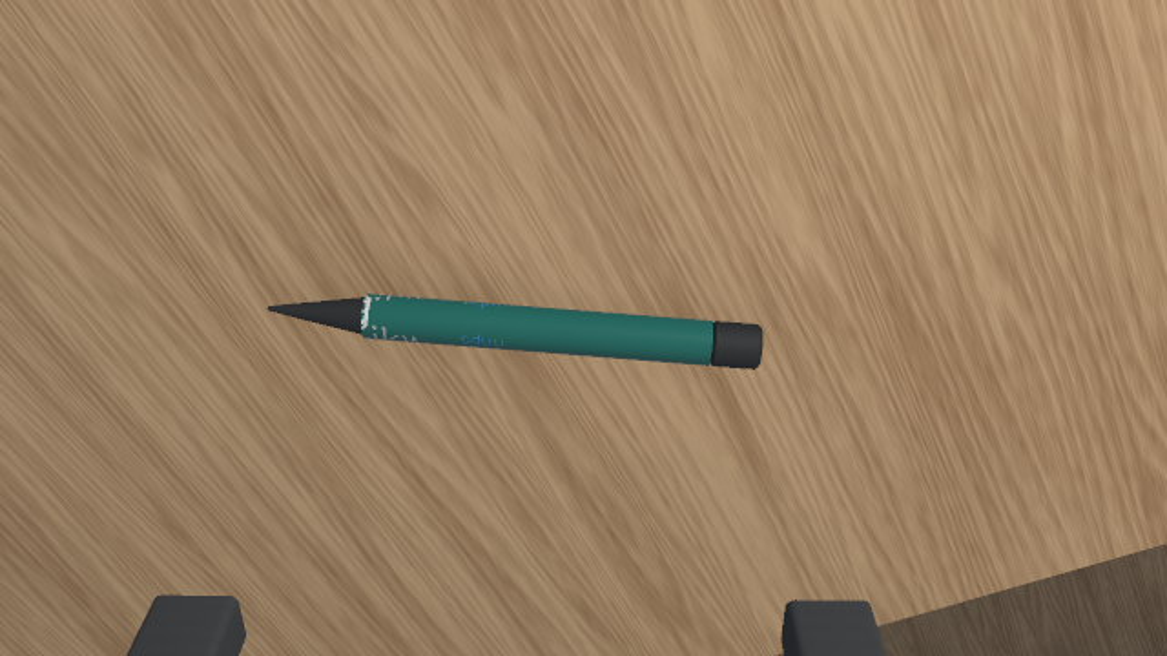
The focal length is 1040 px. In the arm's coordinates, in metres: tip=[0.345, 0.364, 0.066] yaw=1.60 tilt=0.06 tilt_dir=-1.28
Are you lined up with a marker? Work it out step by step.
Marker: pixel (538, 328)
Going straight down, the gripper lands at: (584, 166)
Gap right in the image ≈ -0.011 m
Gap up in the image ≈ -0.042 m
Image right, in the arm's axes = (cos(yaw), sin(yaw)) = (cos(1.60), sin(1.60)) = (-0.029, 1.000)
Image up, in the arm's axes = (-sin(yaw), cos(yaw)) = (-1.000, -0.029)
Move = gap right × image right + gap up × image up = -0.011 × (-0.029, 1.000) + (-0.042) × (-1.000, -0.029) = (0.042, -0.010) m
Target = tip + move = (0.345, 0.364) + (0.042, -0.010) = (0.387, 0.354) m
Length of the move = √(0.042² + (-0.010)²) = 0.043 m
Lined up (within 0.02 m)? 0.043 ≥ 0.02, so no
